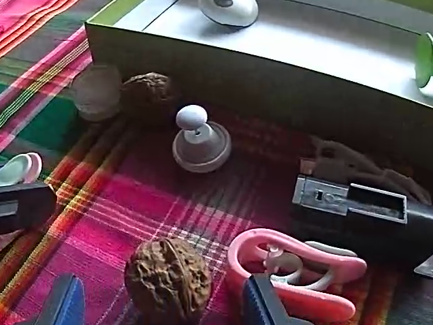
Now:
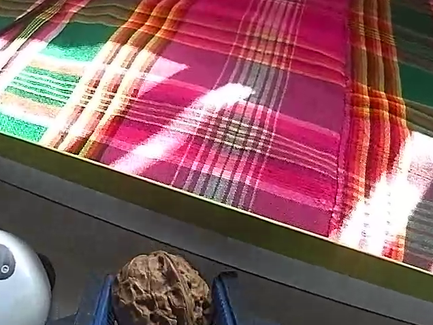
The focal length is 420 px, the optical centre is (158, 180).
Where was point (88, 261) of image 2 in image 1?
[271, 6]
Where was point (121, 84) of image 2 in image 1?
out of view
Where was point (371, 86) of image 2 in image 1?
out of view
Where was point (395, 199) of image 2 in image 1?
hidden
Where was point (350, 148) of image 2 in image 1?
out of view
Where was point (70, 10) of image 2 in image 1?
out of view
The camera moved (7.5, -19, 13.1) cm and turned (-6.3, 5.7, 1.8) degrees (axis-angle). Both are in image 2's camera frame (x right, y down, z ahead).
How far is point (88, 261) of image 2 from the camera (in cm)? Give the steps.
Same point in image 1: (271, 6)
Lens distortion: too large to triangulate
Depth ≈ 14.4 cm
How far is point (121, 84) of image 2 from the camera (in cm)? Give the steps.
Same point in image 1: out of view, so can't triangulate
Depth ≈ 19.5 cm
